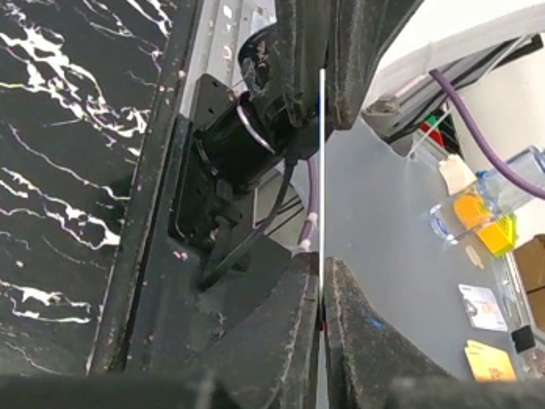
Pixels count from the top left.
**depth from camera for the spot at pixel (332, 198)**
Looks like 63.0 centimetres.

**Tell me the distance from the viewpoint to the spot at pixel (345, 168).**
Estimated at 68.4 centimetres.

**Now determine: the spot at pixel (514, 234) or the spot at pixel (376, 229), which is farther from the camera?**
My answer is the spot at pixel (514, 234).

